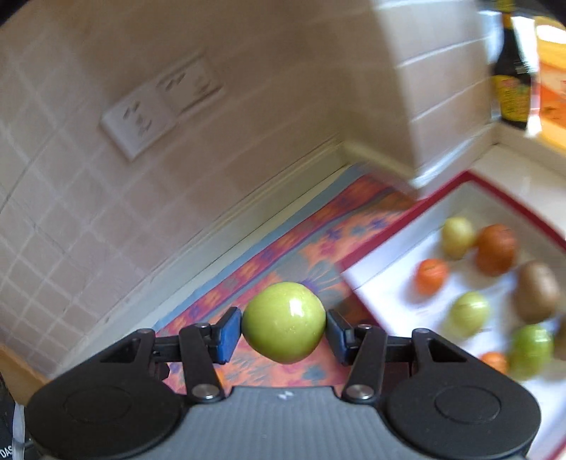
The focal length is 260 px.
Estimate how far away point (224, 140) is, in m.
0.380
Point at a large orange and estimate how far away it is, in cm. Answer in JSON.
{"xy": [496, 241], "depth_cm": 21.7}
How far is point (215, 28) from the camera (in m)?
0.267
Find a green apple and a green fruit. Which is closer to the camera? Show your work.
Green apple: at (283, 321), depth: about 11.9 cm
Green fruit: at (470, 310), depth: about 20.1 cm
Depths: 11.9 < 20.1
Closer: green apple
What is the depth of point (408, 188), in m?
0.344
